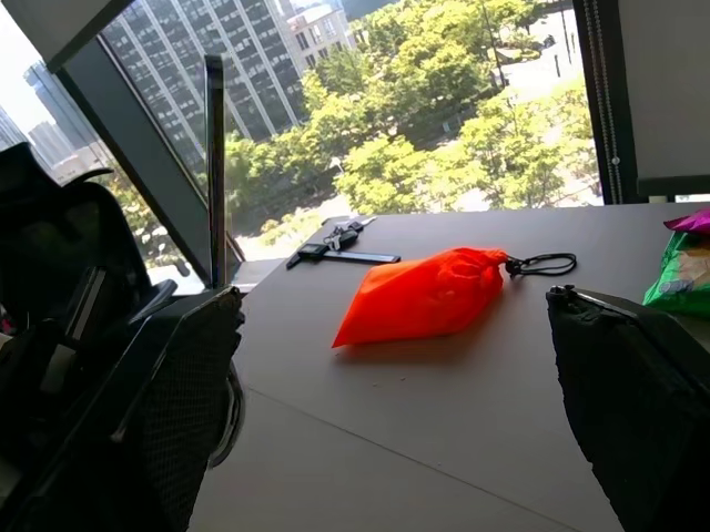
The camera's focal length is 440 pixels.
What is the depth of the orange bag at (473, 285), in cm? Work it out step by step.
Physical span ~ 26.7 cm
Edges: (344, 316), (575, 262)
Span in pixels = sqrt((575 - 344)**2 + (316 - 262)**2) = 237 px
Depth = focal length * physical span / span in pixels = 440 * 26.7 / 237 = 49.6 cm
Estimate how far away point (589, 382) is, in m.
0.08
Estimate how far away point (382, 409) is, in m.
0.43
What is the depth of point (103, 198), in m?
1.07
